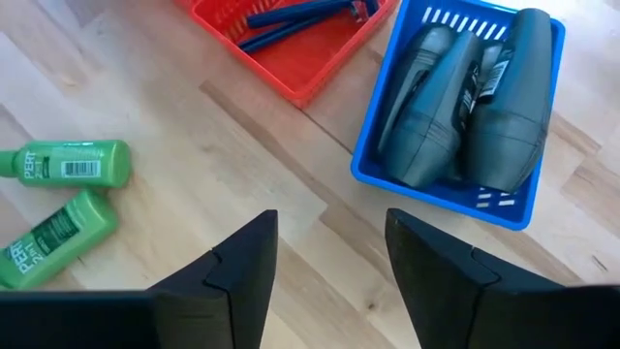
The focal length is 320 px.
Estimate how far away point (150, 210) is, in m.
0.256
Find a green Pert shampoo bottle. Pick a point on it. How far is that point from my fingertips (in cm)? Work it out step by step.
Where the fingertips would meet: at (338, 228), depth ≈ 10.9 cm
Green Pert shampoo bottle: at (63, 163), depth ≈ 23.7 cm
Ahead = object depth - fingertip depth = 23.7 - 10.9 = 12.8 cm
Right of the fingertips ≈ -19.6 cm
Down from the fingertips ≈ -2.7 cm
Distance = √(ahead² + right² + down²) = √(12.8² + (-19.6)² + (-2.7)²) = 23.6 cm
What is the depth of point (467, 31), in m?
0.208
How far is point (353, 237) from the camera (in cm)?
24.8
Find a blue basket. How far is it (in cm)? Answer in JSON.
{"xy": [498, 207], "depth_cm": 21.4}
